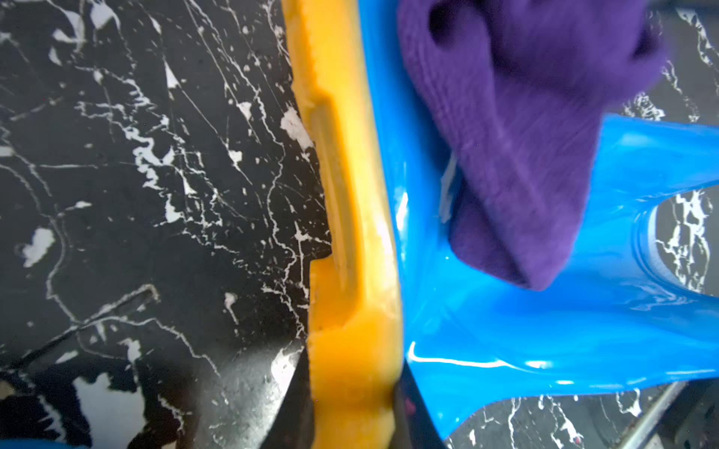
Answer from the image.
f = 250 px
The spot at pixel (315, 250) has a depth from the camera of 12.7 centimetres.
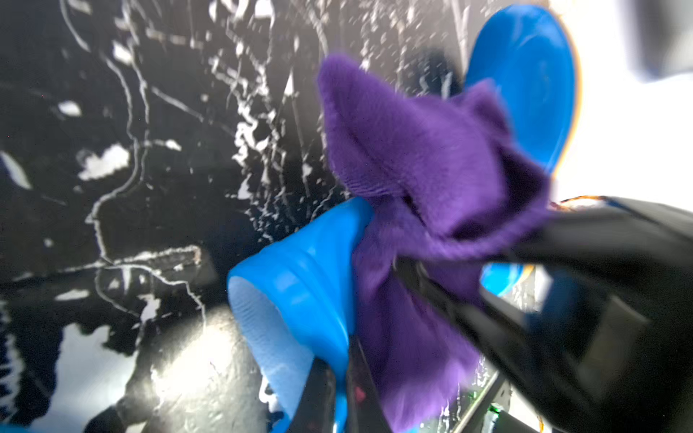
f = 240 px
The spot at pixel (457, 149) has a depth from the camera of 7.4 centimetres.
